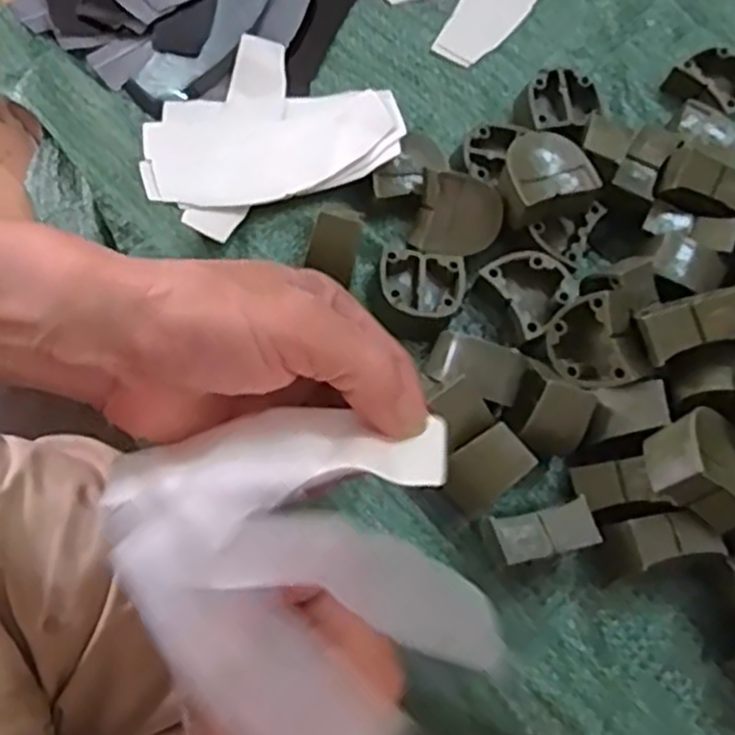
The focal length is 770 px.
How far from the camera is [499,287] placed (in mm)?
416

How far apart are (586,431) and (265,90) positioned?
256 millimetres

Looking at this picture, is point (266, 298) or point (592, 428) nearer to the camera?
point (266, 298)

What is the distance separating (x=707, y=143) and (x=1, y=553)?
45.7 centimetres

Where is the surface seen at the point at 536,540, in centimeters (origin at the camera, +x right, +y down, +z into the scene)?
(7.0, 7.3, 35.8)

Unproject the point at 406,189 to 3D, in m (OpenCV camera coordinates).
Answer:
(0.020, -0.100, 0.427)

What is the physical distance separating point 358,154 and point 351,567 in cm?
24.8

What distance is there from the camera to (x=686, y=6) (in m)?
0.52

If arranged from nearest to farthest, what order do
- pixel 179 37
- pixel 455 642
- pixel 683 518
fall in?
1. pixel 455 642
2. pixel 683 518
3. pixel 179 37

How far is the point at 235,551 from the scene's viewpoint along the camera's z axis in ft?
0.78

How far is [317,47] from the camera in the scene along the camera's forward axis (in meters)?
0.47

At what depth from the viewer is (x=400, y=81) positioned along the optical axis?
47.0cm

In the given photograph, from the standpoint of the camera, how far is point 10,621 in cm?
40.2

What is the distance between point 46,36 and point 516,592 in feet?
1.32

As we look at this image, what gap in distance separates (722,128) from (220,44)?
291 mm

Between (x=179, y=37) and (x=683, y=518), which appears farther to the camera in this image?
(x=179, y=37)

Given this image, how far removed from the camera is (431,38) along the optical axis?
0.48 m

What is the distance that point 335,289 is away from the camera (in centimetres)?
29.7

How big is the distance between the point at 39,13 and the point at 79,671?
0.39 m

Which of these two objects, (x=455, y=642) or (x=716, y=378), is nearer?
(x=455, y=642)

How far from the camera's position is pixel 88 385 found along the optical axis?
27.6 cm

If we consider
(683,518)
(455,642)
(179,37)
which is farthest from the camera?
(179,37)

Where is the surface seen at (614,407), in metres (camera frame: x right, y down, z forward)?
(0.112, 0.017, 0.385)
